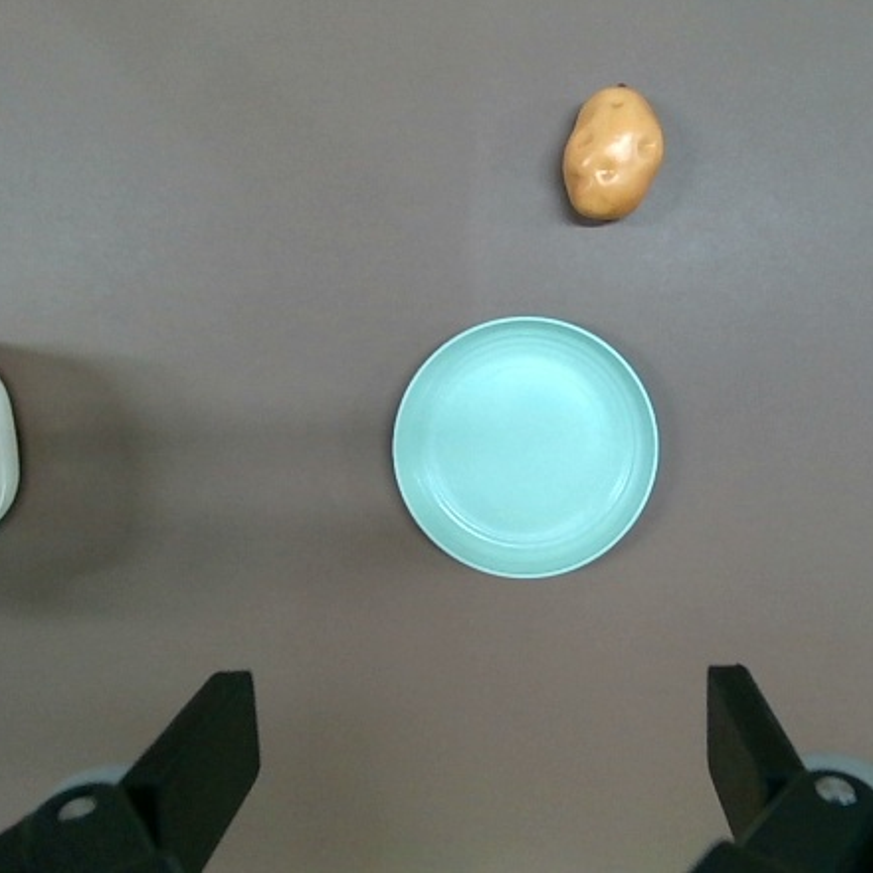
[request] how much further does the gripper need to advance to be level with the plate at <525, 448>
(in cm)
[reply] 43.0 centimetres
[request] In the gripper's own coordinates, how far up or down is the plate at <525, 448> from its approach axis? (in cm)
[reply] down by 4.0 centimetres
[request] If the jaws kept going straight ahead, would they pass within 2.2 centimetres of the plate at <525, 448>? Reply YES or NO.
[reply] NO
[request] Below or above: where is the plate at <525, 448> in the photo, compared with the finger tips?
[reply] above
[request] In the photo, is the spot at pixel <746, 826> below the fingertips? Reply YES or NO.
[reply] YES
